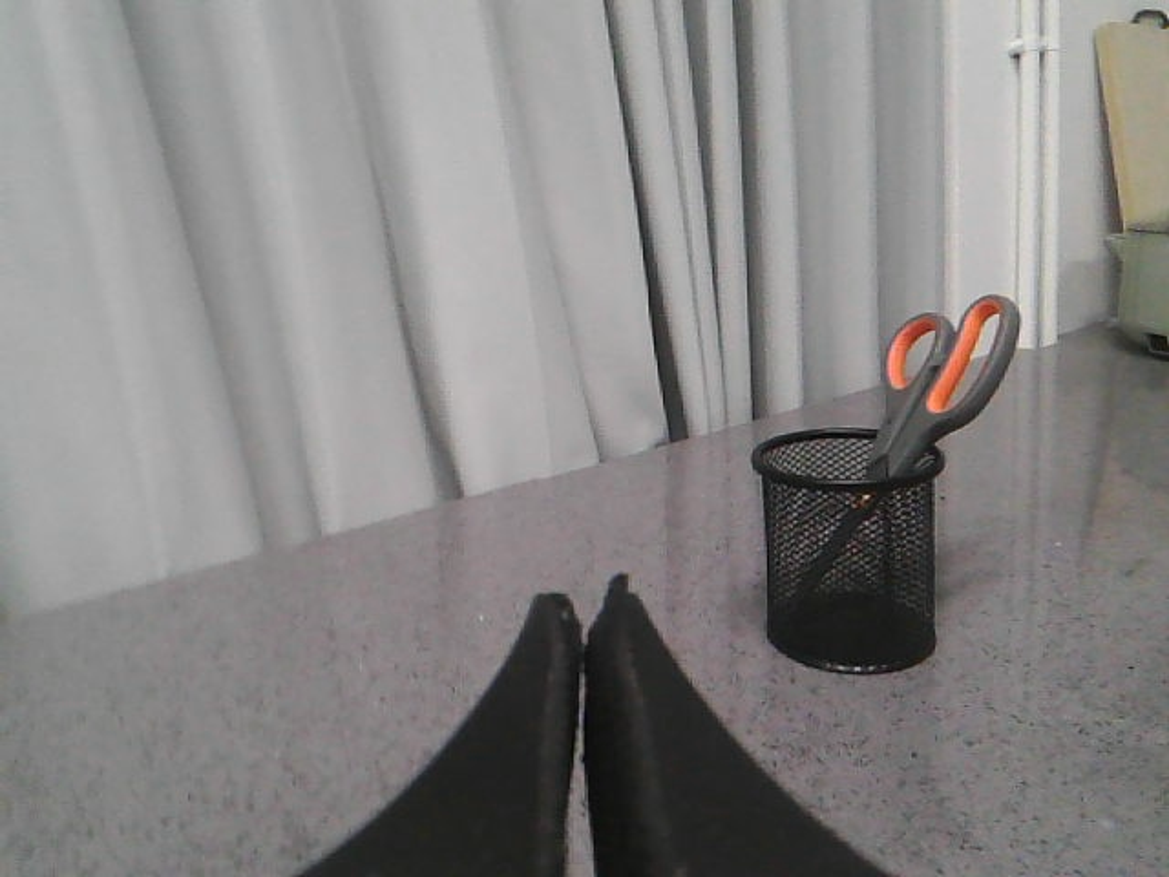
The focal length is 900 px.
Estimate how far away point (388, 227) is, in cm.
66.6
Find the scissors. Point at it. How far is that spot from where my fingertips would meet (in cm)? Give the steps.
Where the fingertips would meet: pixel (582, 658), depth ≈ 11.6 cm
Scissors: pixel (923, 412), depth ≈ 43.1 cm
Forward = object depth − fingertip depth = 43.1 − 11.6 = 31.5 cm
Right of the fingertips ≈ 16.1 cm
Down from the fingertips ≈ -2.8 cm
Total distance = √(forward² + right² + down²) = √(31.5² + 16.1² + (-2.8)²) = 35.5 cm
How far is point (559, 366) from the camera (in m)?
0.73
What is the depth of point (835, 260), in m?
0.93
